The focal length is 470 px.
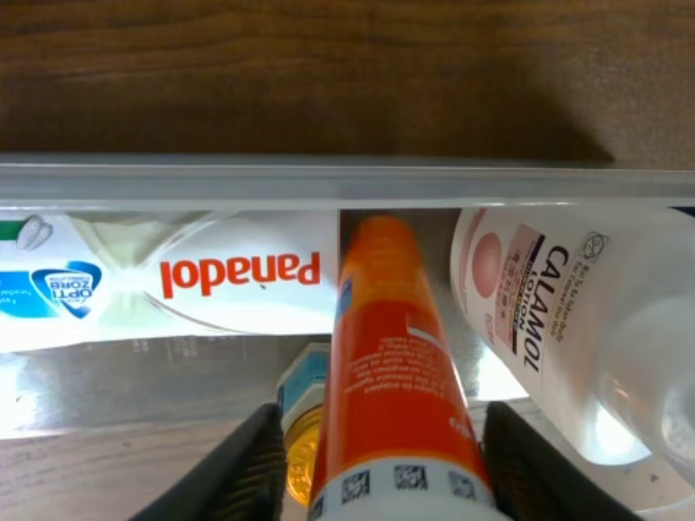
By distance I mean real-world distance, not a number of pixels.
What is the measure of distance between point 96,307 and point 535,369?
0.12 meters

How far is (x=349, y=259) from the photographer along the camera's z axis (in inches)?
5.91

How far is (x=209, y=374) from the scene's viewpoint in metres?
0.20

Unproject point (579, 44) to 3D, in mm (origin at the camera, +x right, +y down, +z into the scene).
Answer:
(87, -81, 168)

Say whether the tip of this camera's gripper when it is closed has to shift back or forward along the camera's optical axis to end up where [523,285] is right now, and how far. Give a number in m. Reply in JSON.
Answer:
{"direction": "forward", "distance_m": 0.027}

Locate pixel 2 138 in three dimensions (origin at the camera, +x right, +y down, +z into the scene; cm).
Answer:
(-11.2, -4.0, 16.2)

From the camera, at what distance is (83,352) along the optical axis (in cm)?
19.0

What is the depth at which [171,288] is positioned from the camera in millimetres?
144

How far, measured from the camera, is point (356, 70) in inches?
6.47

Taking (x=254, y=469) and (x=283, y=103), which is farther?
(x=283, y=103)

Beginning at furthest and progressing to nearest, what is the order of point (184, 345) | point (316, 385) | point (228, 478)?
1. point (184, 345)
2. point (316, 385)
3. point (228, 478)

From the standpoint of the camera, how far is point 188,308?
0.484ft

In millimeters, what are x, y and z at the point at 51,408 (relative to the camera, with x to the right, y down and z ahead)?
(-118, 59, 197)

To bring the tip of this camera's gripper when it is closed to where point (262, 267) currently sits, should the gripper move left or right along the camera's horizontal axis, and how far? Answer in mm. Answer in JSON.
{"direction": "left", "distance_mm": 33}

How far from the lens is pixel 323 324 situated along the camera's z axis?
0.16m

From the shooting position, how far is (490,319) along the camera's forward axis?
141 millimetres

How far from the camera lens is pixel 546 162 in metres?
0.18

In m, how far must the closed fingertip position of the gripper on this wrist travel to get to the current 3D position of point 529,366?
0.05

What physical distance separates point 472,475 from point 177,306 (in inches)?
4.16

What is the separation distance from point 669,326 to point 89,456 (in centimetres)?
22.1

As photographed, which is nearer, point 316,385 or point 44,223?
point 44,223

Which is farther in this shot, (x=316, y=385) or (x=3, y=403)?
(x=3, y=403)

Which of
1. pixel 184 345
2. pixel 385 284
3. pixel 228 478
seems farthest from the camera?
pixel 184 345

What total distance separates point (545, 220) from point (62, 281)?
0.14 meters

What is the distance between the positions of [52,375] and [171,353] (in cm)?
4.5

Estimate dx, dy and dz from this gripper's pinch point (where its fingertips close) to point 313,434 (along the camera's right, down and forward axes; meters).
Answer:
(-0.018, 0.021, 0.054)

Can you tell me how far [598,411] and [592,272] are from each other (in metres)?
0.03
